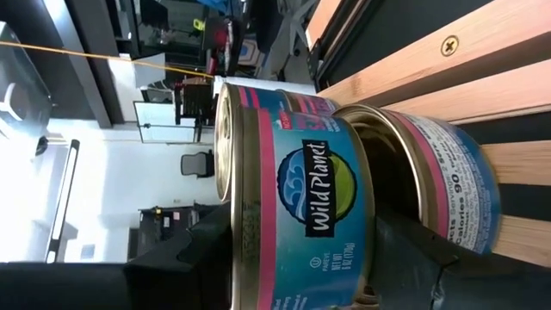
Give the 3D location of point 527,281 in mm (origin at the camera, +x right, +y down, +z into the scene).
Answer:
(39, 19, 43)

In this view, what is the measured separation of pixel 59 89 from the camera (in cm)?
334.5

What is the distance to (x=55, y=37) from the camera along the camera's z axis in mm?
2957

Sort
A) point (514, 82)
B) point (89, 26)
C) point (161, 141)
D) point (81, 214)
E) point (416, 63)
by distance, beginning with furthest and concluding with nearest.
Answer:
point (161, 141) → point (81, 214) → point (89, 26) → point (416, 63) → point (514, 82)

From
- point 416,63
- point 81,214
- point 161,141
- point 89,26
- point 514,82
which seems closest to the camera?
point 514,82

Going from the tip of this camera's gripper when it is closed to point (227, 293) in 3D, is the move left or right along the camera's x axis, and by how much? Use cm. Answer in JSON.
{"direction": "left", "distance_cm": 2.3}

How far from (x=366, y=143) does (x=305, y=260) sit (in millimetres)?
56

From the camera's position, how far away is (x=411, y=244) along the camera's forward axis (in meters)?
0.070

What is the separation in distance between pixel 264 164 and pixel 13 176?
407.8cm

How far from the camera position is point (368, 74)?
0.177 meters

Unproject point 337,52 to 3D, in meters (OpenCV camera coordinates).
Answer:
(0.108, -0.191, 0.509)

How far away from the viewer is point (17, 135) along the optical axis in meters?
2.956

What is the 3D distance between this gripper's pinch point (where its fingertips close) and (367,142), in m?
0.036

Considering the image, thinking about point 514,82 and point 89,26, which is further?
point 89,26

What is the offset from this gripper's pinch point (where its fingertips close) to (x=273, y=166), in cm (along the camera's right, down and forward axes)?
(-1.1, -1.6, -2.5)

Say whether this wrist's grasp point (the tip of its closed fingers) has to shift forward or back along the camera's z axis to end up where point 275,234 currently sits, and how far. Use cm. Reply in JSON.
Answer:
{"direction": "back", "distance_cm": 3.0}

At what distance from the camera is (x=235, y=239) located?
0.075 meters

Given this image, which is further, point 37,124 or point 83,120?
point 83,120

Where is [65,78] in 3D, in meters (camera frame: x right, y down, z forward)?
(-2.522, -0.931, 3.263)

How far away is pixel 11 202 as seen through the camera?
118.64 inches

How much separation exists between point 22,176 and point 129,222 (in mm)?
1268

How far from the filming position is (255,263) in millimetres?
78

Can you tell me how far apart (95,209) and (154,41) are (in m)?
2.252

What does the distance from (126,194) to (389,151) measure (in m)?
4.285

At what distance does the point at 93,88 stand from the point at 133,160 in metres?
1.067

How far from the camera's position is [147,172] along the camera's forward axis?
3.998 metres

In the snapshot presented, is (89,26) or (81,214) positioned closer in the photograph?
(89,26)
